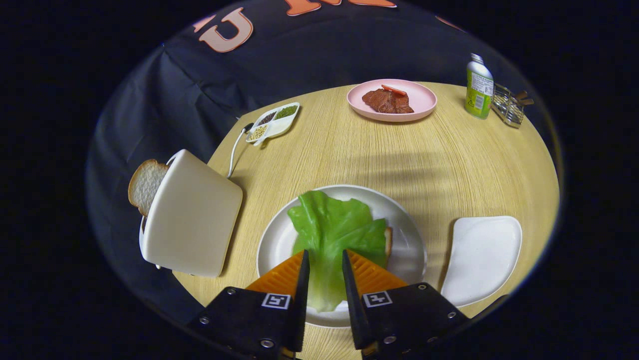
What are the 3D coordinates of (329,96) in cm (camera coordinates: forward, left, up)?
(43.3, -1.7, 31.8)

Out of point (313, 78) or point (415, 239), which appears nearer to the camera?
point (415, 239)

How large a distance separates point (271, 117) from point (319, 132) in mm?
221

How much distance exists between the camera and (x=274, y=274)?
10.1 cm

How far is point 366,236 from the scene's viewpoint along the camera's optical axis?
0.160 meters

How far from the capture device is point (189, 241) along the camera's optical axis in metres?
0.174

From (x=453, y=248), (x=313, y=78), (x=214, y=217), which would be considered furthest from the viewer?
(x=313, y=78)

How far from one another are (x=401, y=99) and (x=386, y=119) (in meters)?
0.086

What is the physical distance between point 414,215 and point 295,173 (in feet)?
0.710

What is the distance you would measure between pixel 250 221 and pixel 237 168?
0.201 m

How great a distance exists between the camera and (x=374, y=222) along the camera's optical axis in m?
0.171

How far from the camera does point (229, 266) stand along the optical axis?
23.7cm

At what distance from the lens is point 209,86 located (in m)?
0.591

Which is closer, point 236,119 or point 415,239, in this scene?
point 415,239

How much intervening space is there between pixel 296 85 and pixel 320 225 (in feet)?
2.261

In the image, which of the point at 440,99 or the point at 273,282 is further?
the point at 440,99

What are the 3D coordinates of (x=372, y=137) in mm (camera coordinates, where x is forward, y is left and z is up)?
(279, -89, 103)

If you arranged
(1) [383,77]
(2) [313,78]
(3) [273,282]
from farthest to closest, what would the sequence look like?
1. (2) [313,78]
2. (1) [383,77]
3. (3) [273,282]

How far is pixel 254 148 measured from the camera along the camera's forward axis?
412 millimetres

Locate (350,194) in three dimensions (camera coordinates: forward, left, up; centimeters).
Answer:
(20.6, -3.4, -1.1)

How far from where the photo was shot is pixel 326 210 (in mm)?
185

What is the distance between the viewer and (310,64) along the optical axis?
1.475 feet

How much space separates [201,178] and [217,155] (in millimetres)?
380
